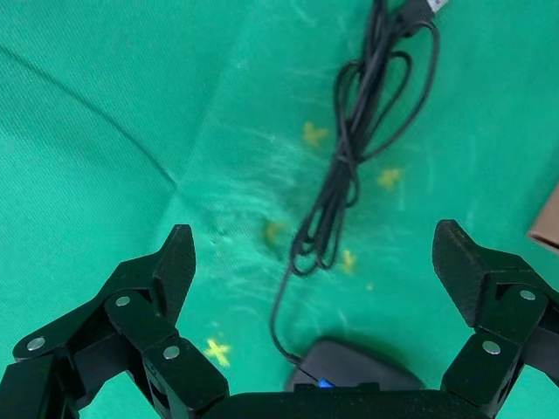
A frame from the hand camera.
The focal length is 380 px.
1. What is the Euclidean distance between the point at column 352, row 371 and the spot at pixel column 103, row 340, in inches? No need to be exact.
8 inches.
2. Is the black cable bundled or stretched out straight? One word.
Bundled
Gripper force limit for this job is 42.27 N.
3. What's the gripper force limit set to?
The gripper force limit is 42.27 N.
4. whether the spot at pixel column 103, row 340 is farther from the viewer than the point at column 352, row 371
No.
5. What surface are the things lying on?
They're on a green cloth-like surface with some yellow marks.
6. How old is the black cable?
Can't tell from the photo.
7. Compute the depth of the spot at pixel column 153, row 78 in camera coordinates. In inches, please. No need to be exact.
7 inches.
